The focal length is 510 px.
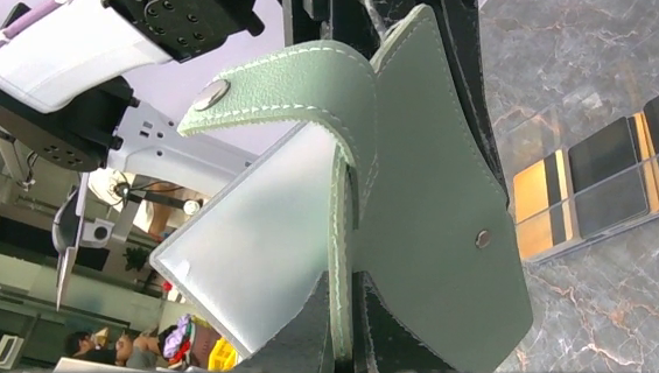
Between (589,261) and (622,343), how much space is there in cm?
6.8

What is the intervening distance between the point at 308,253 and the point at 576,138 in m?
0.374

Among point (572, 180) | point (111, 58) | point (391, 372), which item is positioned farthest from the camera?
point (572, 180)

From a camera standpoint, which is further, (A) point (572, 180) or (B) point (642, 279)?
(A) point (572, 180)

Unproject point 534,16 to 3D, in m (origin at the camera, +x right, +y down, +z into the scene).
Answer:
(0.227, -0.186, 0.557)

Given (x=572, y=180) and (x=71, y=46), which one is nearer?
(x=71, y=46)

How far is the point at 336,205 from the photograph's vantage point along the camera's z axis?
10.4 centimetres

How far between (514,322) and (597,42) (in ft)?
1.223

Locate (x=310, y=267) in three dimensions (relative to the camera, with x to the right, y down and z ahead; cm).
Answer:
(-0.5, 2.1, 13.1)

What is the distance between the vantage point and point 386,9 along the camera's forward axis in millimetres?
174

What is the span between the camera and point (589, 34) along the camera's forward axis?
1.534ft

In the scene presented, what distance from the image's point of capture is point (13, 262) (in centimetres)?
452.2

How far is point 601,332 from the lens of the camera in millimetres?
335

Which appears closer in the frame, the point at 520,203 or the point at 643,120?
the point at 643,120

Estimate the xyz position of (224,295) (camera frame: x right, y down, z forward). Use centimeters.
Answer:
(-2.8, 2.9, 13.3)

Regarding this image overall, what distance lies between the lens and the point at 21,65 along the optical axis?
394mm

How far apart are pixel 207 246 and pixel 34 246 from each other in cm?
523.8

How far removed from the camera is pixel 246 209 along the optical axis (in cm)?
13.8

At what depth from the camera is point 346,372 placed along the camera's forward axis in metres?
0.075

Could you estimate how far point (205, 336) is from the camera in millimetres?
3601

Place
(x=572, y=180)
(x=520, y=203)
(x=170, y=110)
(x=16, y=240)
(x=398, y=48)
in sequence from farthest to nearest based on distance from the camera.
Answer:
(x=16, y=240)
(x=170, y=110)
(x=520, y=203)
(x=572, y=180)
(x=398, y=48)

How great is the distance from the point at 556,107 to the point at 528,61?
0.088 meters

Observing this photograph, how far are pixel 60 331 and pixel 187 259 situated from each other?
529.4 cm
